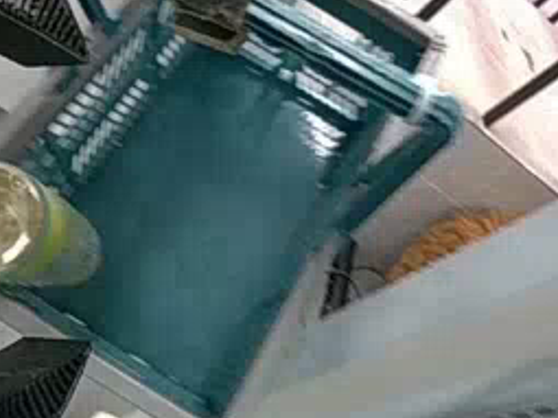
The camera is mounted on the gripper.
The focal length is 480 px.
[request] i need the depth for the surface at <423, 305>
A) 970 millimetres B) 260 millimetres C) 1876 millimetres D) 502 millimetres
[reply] B
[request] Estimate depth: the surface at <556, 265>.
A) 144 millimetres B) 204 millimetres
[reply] B
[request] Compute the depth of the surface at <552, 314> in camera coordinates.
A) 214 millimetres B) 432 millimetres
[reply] A
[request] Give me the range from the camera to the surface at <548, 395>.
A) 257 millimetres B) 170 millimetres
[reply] A
